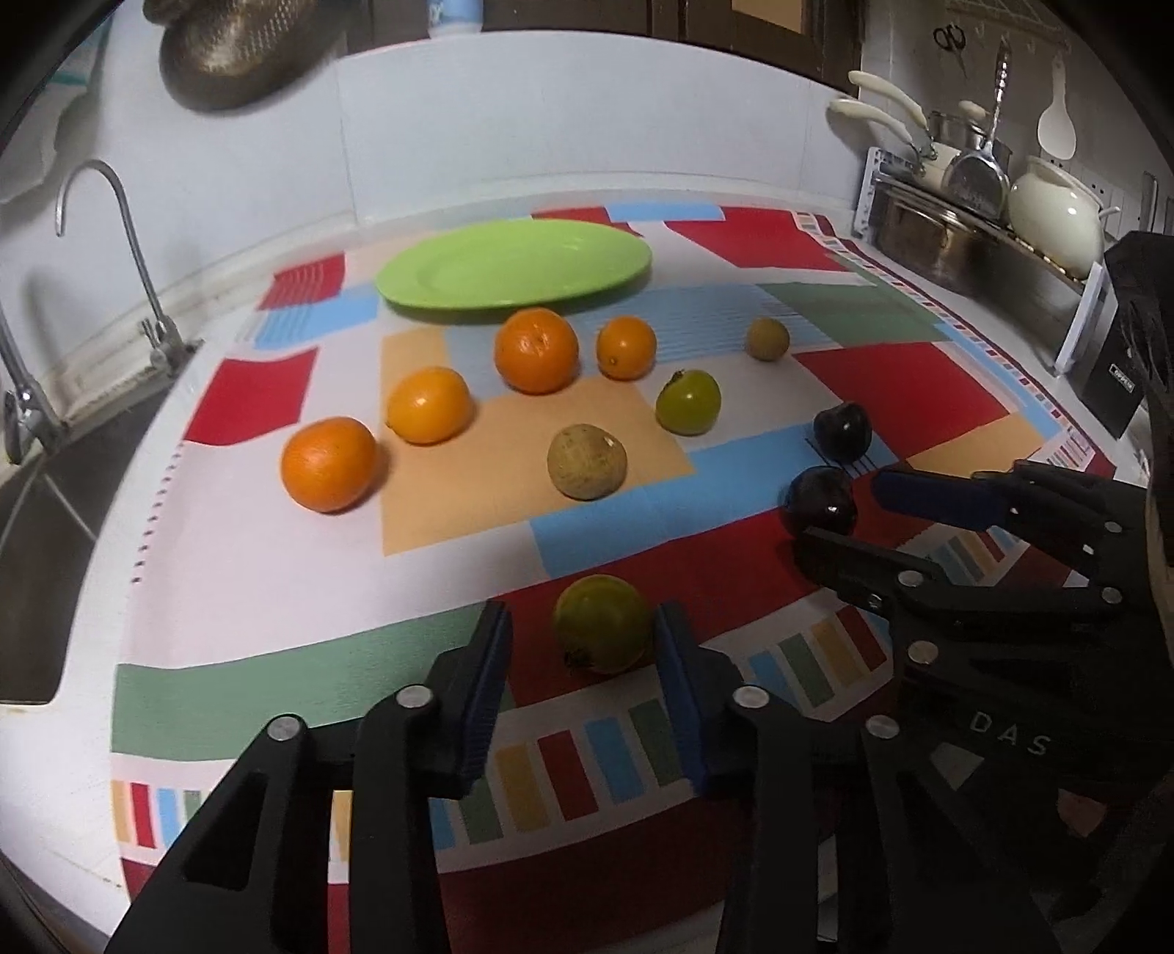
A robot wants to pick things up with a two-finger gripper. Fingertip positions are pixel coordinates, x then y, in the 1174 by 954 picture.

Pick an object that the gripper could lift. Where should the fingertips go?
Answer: [[519, 630], [678, 639]]

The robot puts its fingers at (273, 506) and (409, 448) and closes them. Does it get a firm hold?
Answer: Yes

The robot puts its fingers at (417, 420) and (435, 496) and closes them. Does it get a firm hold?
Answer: No

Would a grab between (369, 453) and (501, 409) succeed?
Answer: No

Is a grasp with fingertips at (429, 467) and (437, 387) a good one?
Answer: Yes

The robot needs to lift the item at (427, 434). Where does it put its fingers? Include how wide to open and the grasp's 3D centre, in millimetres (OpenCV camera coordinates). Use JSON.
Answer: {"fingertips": [[382, 423], [490, 420]], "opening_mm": 53, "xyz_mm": [-66, -34, 191]}

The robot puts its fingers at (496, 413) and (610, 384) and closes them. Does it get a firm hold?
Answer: No

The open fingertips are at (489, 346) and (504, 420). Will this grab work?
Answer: No

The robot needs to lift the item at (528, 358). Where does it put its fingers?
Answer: [[475, 377], [601, 367]]

